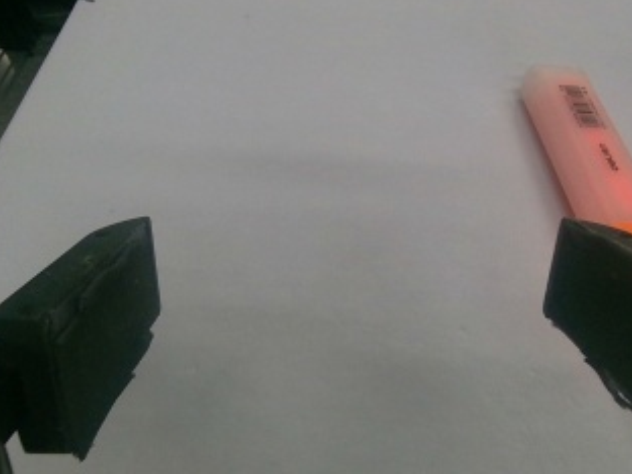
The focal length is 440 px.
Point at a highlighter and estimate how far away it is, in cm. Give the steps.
Position in the image: (610, 199)
Endpoints: (564, 191), (629, 153)
Size in the image = √((629 - 564)² + (191 - 153)²) = 75 px
Physical size ≈ 2.6 cm
Depth = focal length · physical size / size in the image = 440 · 2.6 / 75 = 15.3 cm
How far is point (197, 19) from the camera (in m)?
0.204
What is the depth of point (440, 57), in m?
0.199
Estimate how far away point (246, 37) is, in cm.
19.9
